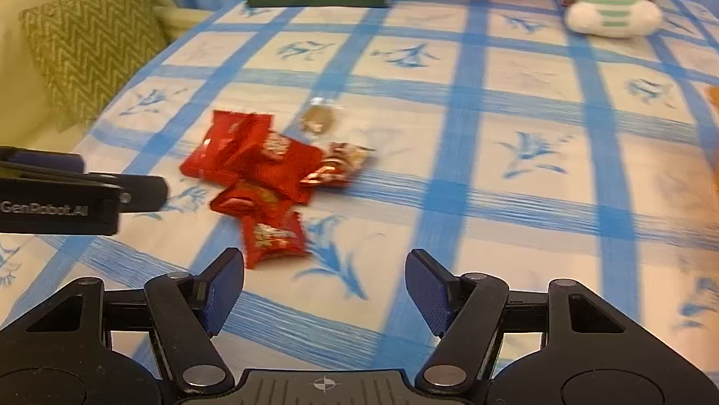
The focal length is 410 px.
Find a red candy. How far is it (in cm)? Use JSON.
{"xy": [265, 240], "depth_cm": 23.0}
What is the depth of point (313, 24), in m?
0.475
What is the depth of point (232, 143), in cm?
27.6
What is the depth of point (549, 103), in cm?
30.4
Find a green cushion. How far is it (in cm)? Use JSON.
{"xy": [94, 37], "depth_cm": 97.5}
